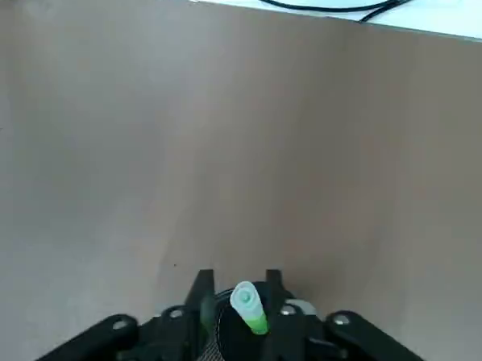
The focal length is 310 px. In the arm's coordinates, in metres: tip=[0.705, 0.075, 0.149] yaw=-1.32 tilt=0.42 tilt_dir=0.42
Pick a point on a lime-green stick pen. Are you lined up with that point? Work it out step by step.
Lime-green stick pen: pixel (249, 306)
Spot straight below the gripper: (241, 284)
Offset right in the image: about 0.004 m
Offset up in the image: about -0.010 m
Image right, in the arm's axes = (cos(yaw), sin(yaw)) = (cos(-1.32), sin(-1.32)) = (0.248, -0.969)
Image up, in the arm's axes = (-sin(yaw), cos(yaw)) = (0.969, 0.248)
Move = offset right * image right + offset up * image up = 0.004 * (0.248, -0.969) + (-0.010) * (0.969, 0.248) = (-0.009, -0.006) m
New position = tip + move = (0.705, 0.075) + (-0.009, -0.006) = (0.696, 0.069) m
Distance to move = sqrt((-0.009)^2 + (-0.006)^2) = 0.011 m
Lined up (within 0.02 m)? 0.011 < 0.02, so yes
